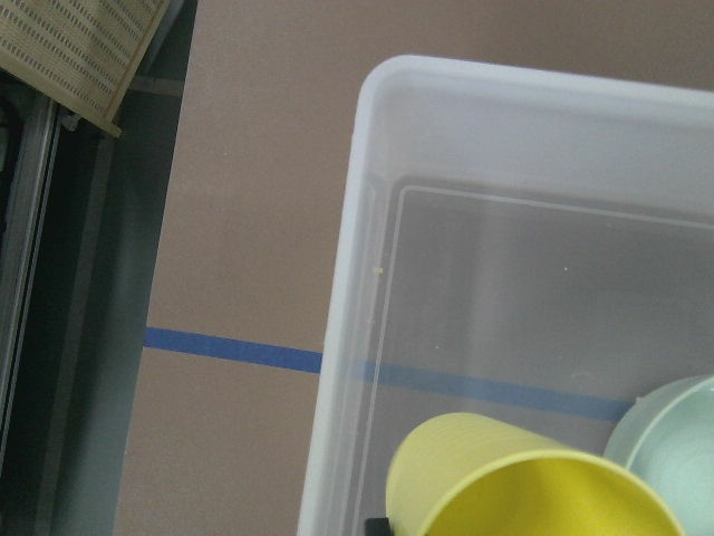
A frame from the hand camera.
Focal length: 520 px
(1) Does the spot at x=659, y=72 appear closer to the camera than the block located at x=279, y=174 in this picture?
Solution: Not visible
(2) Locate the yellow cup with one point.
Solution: x=526, y=480
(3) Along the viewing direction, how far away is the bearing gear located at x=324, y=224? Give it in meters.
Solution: Bearing gear not found
